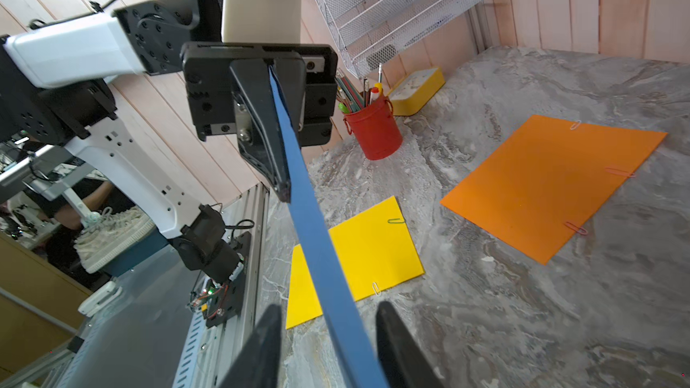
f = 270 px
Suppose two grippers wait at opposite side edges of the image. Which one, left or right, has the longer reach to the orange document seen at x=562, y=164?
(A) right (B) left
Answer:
(B) left
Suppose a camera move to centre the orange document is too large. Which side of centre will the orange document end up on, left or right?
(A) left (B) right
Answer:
(A) left
